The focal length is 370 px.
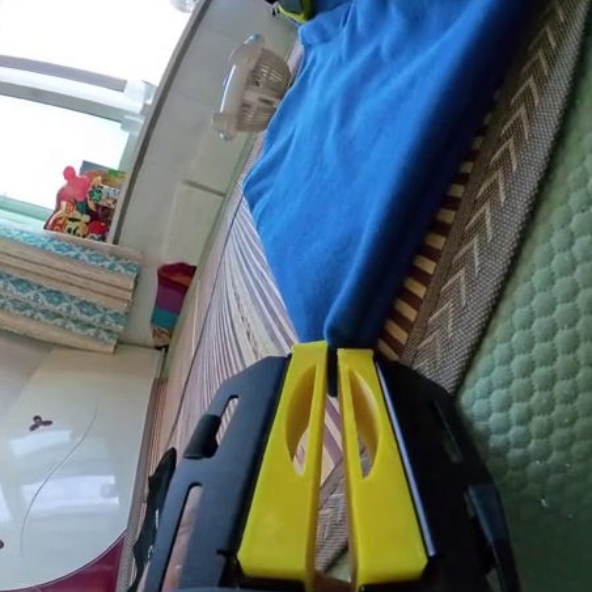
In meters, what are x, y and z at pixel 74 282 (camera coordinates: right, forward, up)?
(-2.041, 3.069, 0.180)

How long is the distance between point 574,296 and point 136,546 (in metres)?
1.682

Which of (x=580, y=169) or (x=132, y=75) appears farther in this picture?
(x=132, y=75)

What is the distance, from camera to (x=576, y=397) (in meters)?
0.139

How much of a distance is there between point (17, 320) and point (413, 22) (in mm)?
3822

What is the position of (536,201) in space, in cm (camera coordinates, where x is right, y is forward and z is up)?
(12.3, 16.4, 5.3)

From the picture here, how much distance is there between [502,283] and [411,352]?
0.267ft

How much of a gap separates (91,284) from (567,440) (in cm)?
358.8

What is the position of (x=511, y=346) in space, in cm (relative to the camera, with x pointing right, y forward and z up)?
(11.1, 16.7, -2.3)

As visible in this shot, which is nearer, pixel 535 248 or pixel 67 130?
pixel 535 248

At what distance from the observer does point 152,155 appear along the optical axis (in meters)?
3.114

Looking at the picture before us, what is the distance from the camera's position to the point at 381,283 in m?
0.243

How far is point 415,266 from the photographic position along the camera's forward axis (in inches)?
9.74

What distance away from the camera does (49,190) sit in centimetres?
331.1

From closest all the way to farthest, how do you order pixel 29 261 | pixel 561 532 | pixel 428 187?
1. pixel 561 532
2. pixel 428 187
3. pixel 29 261

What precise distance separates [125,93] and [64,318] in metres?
2.179

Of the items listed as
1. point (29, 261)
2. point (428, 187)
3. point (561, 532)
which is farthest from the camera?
point (29, 261)

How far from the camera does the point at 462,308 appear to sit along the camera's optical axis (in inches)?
7.83

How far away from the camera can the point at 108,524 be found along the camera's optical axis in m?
1.424

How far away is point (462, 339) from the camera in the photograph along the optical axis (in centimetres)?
19.5

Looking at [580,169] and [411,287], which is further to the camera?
[411,287]

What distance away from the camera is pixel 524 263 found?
0.167 m

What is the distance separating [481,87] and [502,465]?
217mm
